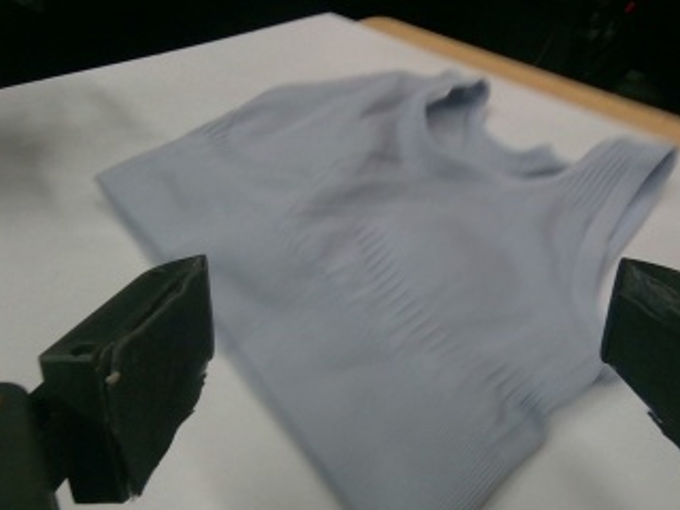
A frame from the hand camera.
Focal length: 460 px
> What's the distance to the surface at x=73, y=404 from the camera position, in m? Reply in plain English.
0.062 m, roughly.
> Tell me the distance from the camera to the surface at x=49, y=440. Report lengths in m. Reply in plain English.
Estimated at 0.064 m.
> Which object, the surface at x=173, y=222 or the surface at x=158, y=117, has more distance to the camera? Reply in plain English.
The farther one is the surface at x=158, y=117.
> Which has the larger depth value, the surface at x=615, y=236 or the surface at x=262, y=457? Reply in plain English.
That's the surface at x=615, y=236.
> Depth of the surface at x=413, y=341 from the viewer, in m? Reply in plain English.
0.229 m.
